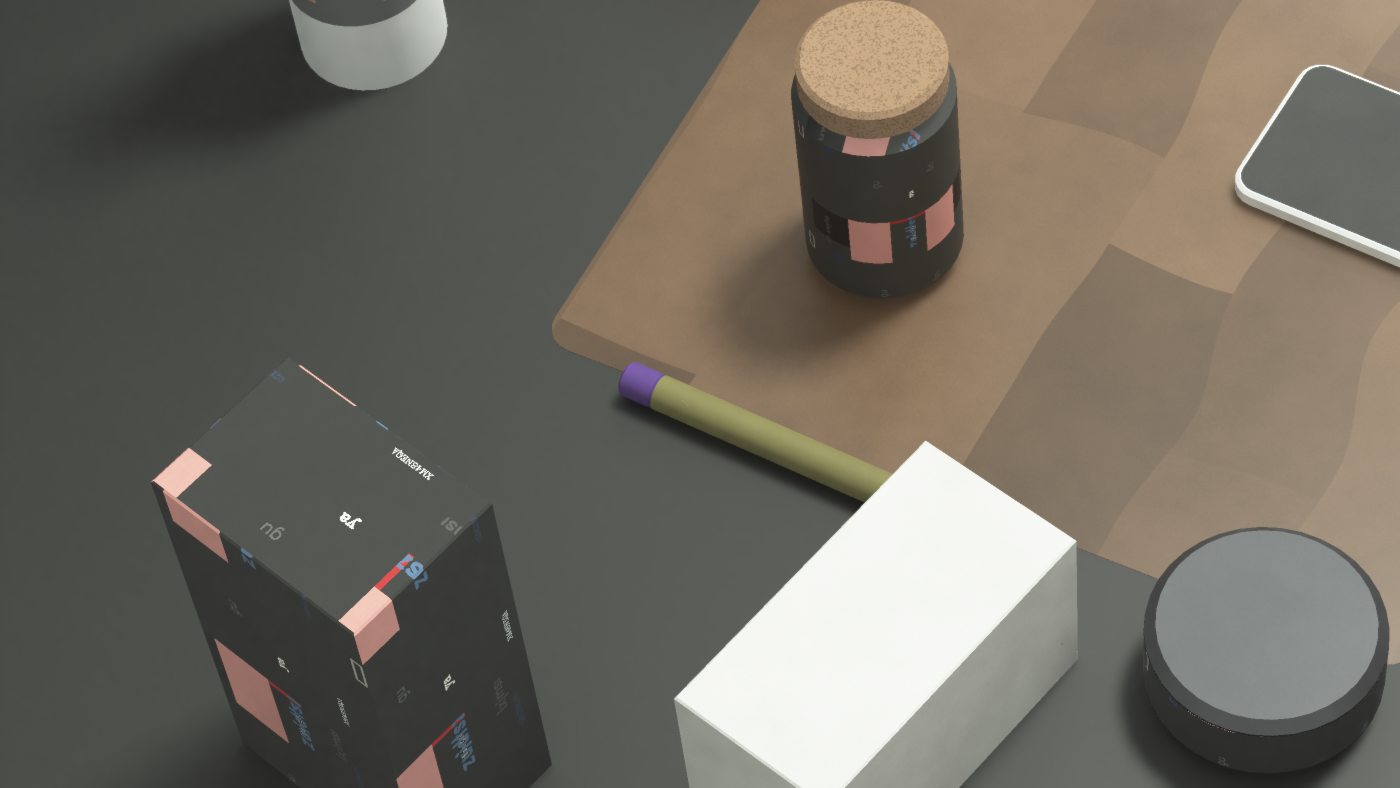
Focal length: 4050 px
Q: How far into the scene is the can at (1265, 650), counting from the camera? [m]
A: about 1.40 m
Q: Compute the depth of the box at (352, 598) in camera coordinates. [m]
A: about 1.28 m
Q: Give me the depth of pixel (103, 716). [m]
A: about 1.47 m
